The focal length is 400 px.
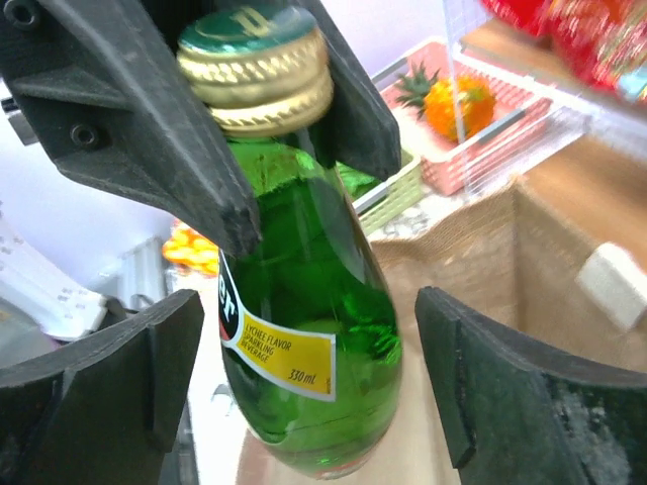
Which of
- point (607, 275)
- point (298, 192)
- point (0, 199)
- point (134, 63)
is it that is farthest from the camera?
point (0, 199)

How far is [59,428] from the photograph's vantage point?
6.9cm

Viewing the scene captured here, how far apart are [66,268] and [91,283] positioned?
0.057 metres

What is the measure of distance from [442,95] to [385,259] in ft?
1.401

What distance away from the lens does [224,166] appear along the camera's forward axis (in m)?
0.074

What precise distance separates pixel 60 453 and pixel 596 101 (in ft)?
1.123

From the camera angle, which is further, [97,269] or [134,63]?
[97,269]

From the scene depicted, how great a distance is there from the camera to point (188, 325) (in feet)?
0.431

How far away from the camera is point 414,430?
0.423 m

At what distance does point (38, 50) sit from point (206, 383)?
0.539 metres

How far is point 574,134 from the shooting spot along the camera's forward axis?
1.863ft

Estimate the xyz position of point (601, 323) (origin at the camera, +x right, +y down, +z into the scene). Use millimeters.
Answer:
(164, 47, 234)

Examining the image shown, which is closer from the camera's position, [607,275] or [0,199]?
[607,275]

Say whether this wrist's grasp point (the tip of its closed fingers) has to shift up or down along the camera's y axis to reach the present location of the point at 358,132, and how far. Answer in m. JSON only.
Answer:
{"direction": "up", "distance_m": 0.045}

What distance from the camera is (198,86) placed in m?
0.078

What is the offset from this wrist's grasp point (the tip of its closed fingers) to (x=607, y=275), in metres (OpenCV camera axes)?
(0.156, -0.003, 0.060)

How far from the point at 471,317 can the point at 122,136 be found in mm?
103

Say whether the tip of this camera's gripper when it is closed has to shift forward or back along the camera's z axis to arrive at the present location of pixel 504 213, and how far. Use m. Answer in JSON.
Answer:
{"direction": "forward", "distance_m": 0.115}

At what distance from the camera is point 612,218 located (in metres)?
0.469

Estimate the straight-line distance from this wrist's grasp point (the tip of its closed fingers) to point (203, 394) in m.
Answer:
0.481

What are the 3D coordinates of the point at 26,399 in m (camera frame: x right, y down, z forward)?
(-0.047, 0.024, 0.062)

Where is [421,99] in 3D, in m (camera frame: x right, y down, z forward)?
(0.162, -0.247, 0.674)

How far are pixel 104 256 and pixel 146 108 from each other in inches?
34.37

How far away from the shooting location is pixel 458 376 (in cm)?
10.9

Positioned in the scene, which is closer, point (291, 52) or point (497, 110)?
point (291, 52)

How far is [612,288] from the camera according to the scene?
209 mm

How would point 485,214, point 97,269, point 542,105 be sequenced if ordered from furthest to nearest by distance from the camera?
point 97,269, point 542,105, point 485,214
